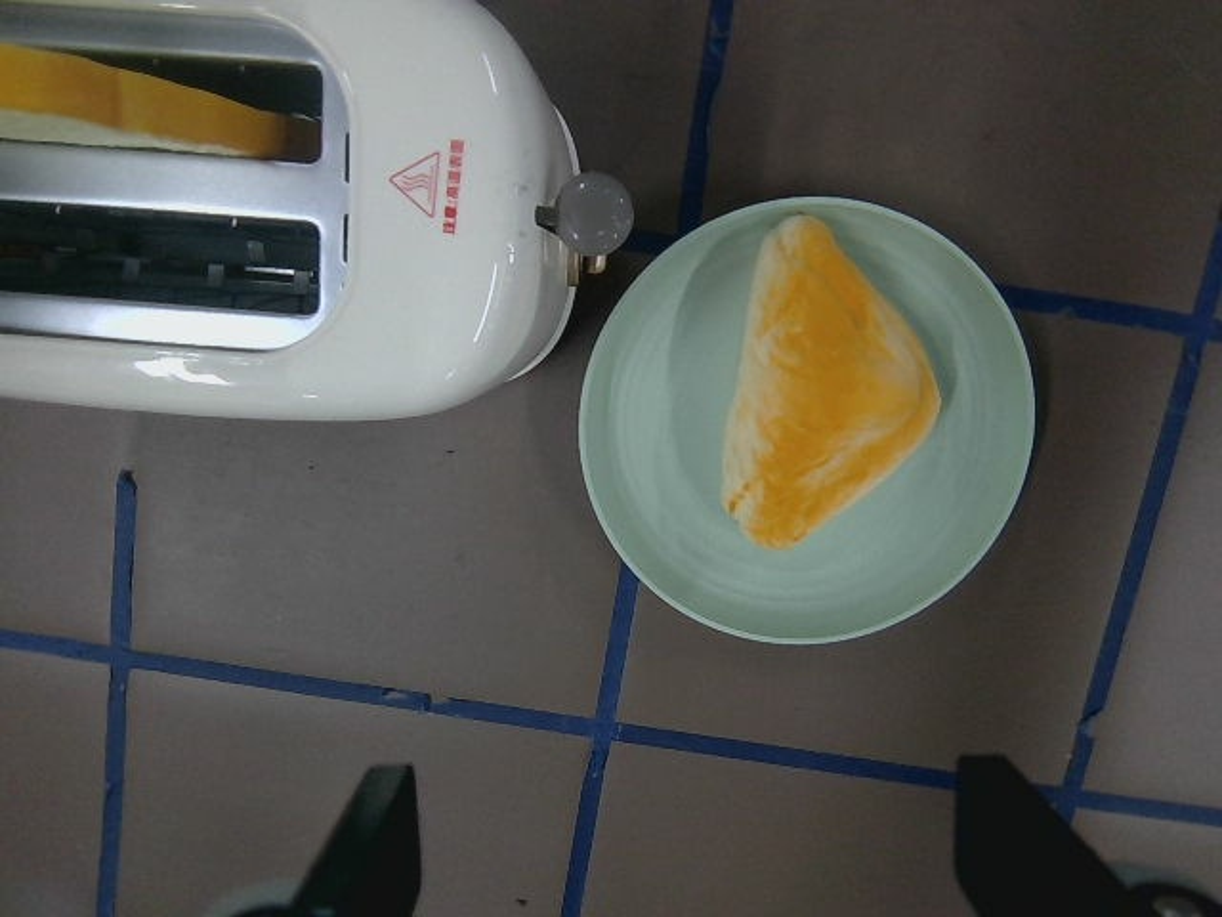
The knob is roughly 2.4 centimetres across.
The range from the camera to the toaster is 25.1 centimetres.
